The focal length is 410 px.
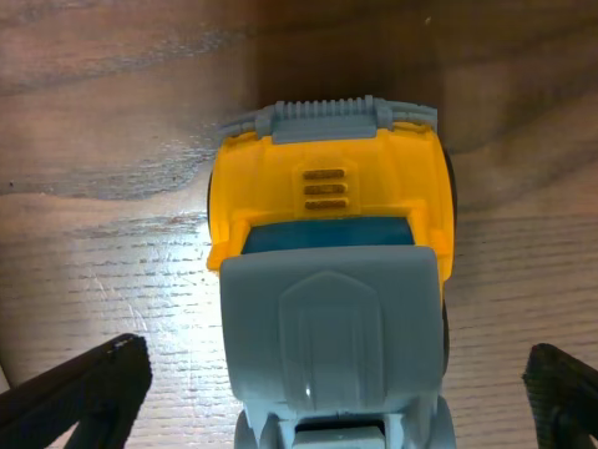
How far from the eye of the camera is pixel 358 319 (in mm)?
69

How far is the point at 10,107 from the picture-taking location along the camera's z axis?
0.131 metres

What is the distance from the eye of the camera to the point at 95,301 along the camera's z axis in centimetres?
15.5

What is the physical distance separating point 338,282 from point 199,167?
79mm

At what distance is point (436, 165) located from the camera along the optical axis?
0.282 feet

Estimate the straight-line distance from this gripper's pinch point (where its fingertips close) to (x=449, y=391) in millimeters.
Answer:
85

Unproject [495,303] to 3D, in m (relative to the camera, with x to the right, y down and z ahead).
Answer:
(0.071, 0.028, 0.139)

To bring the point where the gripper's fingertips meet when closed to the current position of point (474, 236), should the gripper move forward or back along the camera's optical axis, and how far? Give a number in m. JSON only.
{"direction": "forward", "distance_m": 0.036}

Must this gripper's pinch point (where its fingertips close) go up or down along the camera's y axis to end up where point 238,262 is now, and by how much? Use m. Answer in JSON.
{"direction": "up", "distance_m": 0.028}

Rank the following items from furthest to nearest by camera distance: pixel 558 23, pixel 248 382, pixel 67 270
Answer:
pixel 67 270
pixel 558 23
pixel 248 382

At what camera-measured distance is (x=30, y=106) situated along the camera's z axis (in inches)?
5.12

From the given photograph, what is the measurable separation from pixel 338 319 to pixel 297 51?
8.1 centimetres

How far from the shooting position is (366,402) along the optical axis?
7.1cm

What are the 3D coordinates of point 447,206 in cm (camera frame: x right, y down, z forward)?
(3.3, -0.4, 8.7)

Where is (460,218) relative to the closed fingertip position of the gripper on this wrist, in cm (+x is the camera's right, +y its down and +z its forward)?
(4.5, -3.6, 3.5)

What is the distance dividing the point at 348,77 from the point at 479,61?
0.125ft

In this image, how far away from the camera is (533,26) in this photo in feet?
0.351

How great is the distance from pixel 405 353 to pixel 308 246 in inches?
1.04

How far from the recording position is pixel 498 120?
11.7cm

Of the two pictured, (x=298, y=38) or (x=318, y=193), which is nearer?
(x=318, y=193)

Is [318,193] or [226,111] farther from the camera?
[226,111]

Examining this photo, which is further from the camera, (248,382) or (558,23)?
(558,23)

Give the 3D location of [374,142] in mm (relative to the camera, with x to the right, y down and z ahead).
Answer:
(16, -17, 84)

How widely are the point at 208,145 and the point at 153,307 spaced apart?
0.214 ft

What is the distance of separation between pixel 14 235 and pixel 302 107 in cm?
11.4

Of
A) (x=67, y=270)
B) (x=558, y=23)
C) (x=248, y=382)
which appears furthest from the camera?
(x=67, y=270)

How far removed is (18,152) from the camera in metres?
0.136
